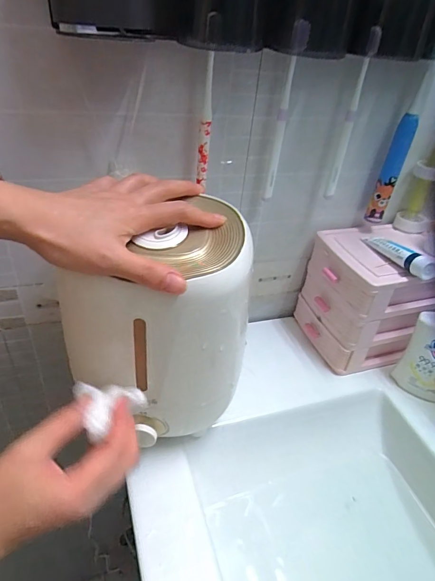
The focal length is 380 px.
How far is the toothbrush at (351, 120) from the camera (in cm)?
42.7
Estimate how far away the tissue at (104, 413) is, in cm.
31.1
